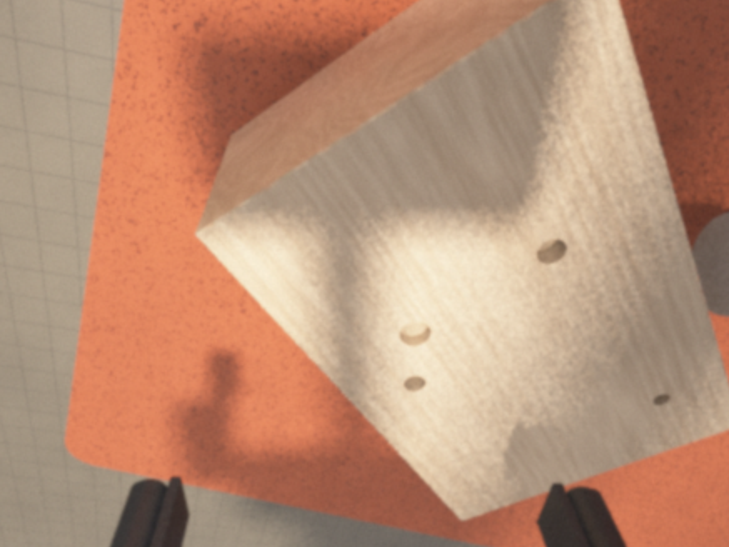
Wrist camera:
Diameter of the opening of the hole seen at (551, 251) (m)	0.006m
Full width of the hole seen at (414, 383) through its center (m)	0.006m
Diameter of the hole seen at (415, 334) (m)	0.008m
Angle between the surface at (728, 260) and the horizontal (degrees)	90 deg
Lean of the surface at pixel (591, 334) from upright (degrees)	90 deg
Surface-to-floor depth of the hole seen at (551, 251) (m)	0.006m
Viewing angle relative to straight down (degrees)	34 deg
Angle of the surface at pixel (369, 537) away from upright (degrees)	90 deg
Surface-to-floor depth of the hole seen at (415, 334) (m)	0.004m
